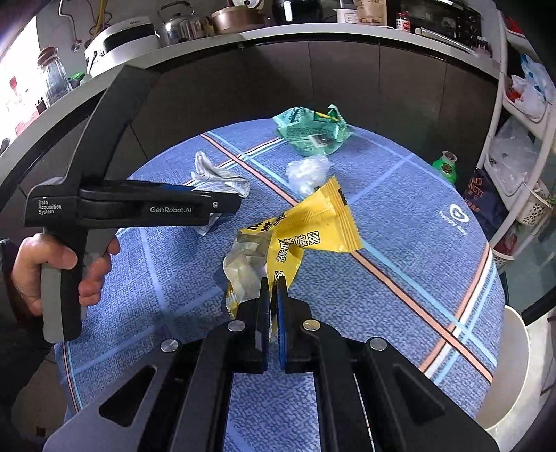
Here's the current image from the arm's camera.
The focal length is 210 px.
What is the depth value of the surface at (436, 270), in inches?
5.6 in
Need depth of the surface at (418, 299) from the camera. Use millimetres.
132 mm
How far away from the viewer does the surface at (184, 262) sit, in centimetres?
19.2 cm
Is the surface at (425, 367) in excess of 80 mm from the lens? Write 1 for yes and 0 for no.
1
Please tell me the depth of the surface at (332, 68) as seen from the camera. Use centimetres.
70.3 cm
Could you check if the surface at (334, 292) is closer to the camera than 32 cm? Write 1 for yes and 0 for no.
1
